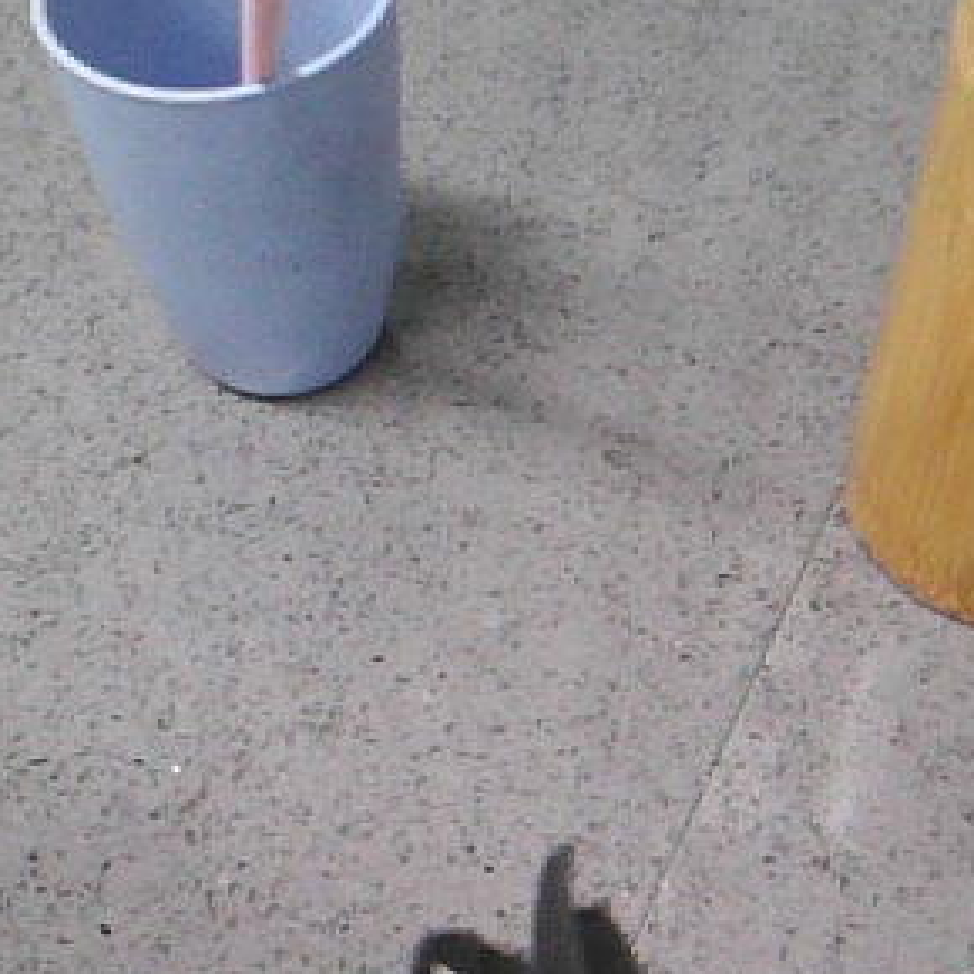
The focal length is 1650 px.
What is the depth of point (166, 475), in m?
0.42
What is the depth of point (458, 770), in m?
0.37
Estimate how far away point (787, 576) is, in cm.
39.4
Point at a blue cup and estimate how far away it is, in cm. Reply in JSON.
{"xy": [253, 193], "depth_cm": 35.7}
